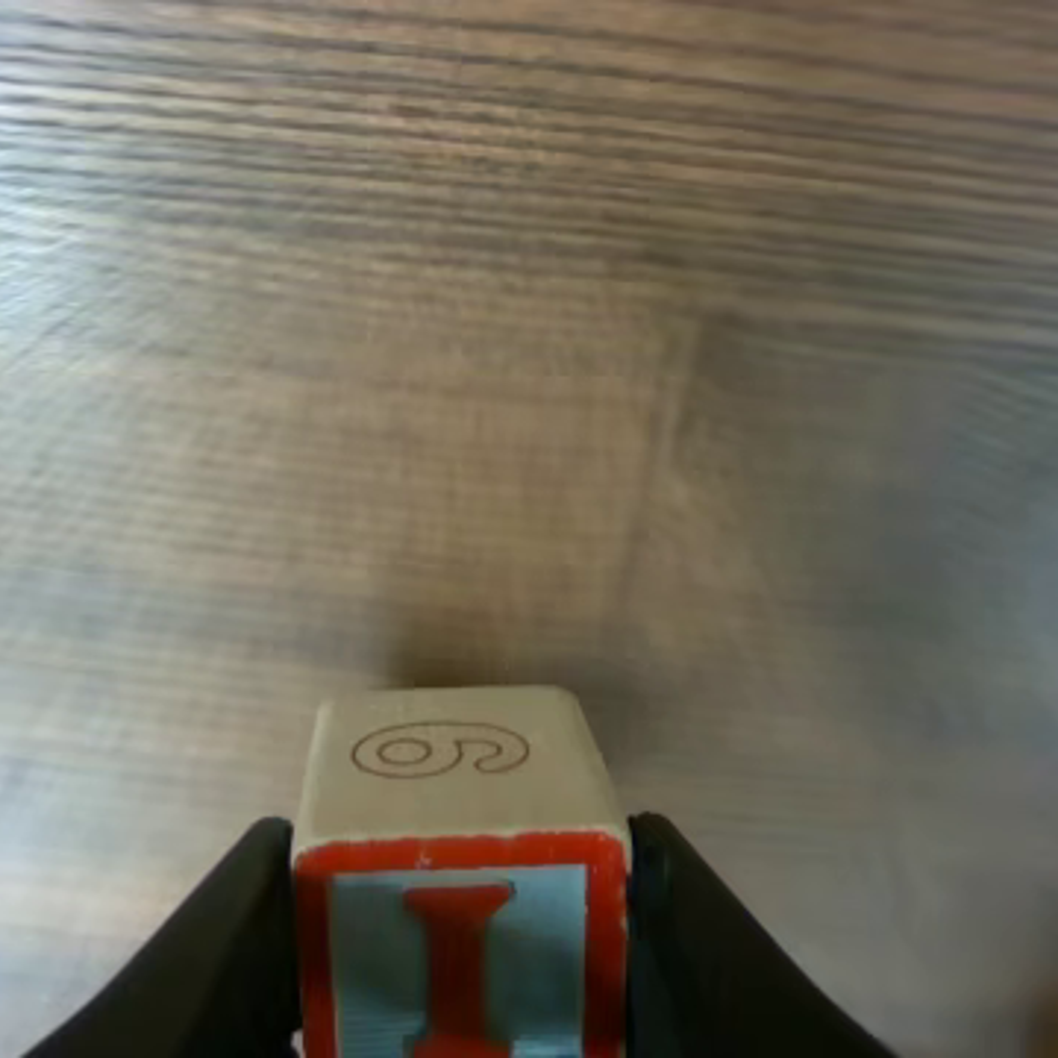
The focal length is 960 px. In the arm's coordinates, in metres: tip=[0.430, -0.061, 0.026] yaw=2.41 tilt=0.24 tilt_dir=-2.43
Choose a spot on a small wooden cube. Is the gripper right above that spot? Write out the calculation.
Small wooden cube: pixel (465, 836)
Spot straight below the gripper: (454, 869)
Error right in the image ≈ 0.001 m
Error up in the image ≈ 0.011 m
Image right, in the arm's axes = (cos(yaw), sin(yaw)) = (cos(2.41), sin(2.41)) = (-0.744, 0.668)
Image up, in the arm's axes = (-sin(yaw), cos(yaw)) = (-0.668, -0.744)
Move = error right × image right + error up × image up = 0.001 × (-0.744, 0.668) + 0.011 × (-0.668, -0.744) = (-0.008, -0.008) m
Target = tip + move = (0.430, -0.061) + (-0.008, -0.008) = (0.422, -0.069) m
Length of the move = √((-0.008)² + (-0.008)²) = 0.011 m
Lined up (within 0.02 m)? 0.011 < 0.02, so yes
